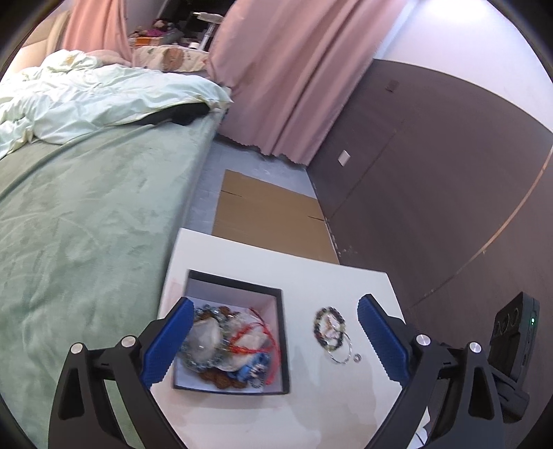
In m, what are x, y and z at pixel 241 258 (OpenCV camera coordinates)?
(-0.053, 0.033, 0.314)

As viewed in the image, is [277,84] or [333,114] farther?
[333,114]

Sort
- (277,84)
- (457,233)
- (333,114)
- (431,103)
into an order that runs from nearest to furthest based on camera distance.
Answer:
(457,233), (431,103), (277,84), (333,114)

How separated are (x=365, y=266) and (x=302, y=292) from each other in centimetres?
75.6

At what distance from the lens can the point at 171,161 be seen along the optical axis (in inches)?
16.10

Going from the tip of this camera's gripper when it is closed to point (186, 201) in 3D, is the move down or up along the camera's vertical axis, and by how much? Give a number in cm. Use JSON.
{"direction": "up", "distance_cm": 10.8}

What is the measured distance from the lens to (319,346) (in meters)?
0.268

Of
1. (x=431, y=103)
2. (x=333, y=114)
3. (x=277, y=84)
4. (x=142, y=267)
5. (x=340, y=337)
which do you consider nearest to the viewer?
(x=142, y=267)

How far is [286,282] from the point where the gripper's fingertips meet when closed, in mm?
196

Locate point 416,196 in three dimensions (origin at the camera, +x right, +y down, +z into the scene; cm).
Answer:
(60.1, -17.6, 75.8)

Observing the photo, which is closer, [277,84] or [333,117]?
[277,84]

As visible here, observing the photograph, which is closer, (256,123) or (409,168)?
(409,168)

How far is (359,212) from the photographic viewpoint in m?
1.089

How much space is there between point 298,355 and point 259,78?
1.547 metres

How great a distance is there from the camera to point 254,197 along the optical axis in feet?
4.025

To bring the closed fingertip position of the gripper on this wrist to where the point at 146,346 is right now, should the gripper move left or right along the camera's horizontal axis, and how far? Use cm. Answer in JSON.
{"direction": "left", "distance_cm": 5.0}

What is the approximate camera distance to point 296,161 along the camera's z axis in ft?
5.536

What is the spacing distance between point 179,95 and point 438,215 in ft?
3.280

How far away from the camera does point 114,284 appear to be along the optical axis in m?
0.199

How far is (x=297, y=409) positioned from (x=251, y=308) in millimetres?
146

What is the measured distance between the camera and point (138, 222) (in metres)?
0.273

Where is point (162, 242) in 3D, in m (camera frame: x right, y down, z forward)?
(-0.167, 0.008, 0.280)

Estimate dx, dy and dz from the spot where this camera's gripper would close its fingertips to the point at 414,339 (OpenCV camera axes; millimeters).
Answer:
(55, 6, -67)

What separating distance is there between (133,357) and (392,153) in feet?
3.873

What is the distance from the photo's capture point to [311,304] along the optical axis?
314 millimetres

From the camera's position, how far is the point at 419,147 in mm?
761

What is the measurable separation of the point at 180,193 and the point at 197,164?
0.157 m
